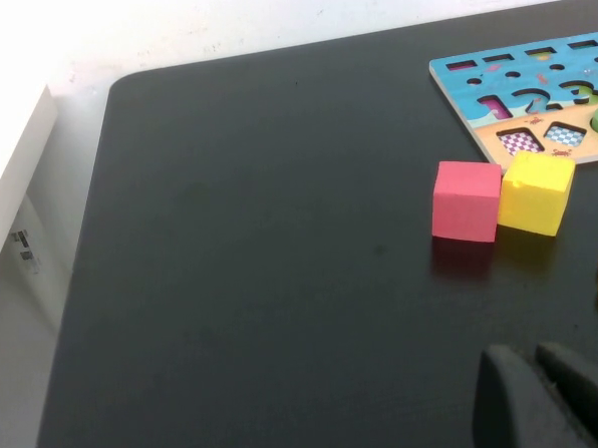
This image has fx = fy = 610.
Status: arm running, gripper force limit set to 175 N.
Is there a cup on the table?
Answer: No, there isn't.
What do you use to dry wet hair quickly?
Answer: A hair dryer
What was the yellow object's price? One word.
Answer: Unknown
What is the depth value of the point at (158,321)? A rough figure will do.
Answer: 36 cm
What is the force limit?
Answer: 175 N
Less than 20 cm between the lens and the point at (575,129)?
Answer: no
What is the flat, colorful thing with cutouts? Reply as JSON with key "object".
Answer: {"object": "puzzle board"}
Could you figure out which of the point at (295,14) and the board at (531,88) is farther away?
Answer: the point at (295,14)
